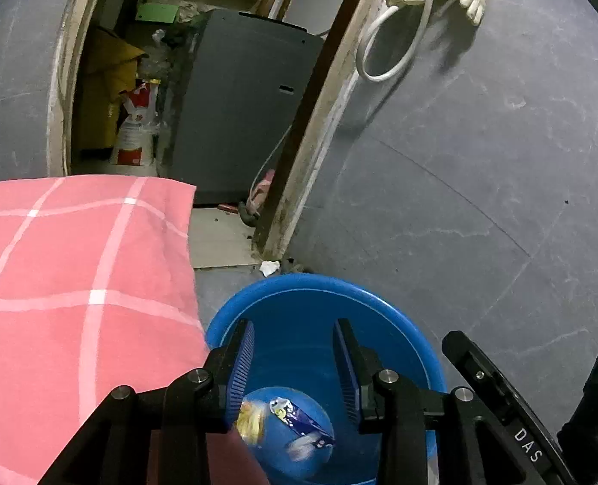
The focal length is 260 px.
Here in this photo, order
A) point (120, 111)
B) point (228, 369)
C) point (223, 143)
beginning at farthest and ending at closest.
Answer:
point (120, 111), point (223, 143), point (228, 369)

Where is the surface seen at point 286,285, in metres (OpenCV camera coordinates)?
(-0.015, 0.052, 0.316)

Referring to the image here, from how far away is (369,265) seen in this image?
73.8cm

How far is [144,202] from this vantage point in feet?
0.617

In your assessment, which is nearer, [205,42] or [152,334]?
[152,334]

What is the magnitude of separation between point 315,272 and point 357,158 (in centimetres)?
42.9

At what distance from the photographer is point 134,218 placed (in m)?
0.164

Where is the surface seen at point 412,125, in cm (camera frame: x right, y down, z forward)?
(29.9, -31.2, 59.5)

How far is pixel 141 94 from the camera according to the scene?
104.8cm

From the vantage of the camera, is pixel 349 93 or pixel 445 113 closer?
pixel 445 113

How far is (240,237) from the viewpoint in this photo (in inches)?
41.64

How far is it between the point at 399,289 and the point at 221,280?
1.831ft

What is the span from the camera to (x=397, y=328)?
312mm

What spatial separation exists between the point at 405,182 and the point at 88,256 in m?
0.669

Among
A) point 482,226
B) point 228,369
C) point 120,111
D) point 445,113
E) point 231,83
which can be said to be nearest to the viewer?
point 228,369

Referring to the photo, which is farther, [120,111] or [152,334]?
[120,111]

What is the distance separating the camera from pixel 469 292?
485 millimetres

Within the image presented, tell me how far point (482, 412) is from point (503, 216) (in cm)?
53.2

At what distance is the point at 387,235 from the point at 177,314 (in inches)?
25.20

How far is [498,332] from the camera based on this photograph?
0.415m

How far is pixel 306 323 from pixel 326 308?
0.037m

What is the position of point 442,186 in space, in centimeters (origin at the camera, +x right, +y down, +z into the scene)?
(33.7, -13.6, 54.2)

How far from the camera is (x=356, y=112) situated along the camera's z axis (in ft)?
2.313
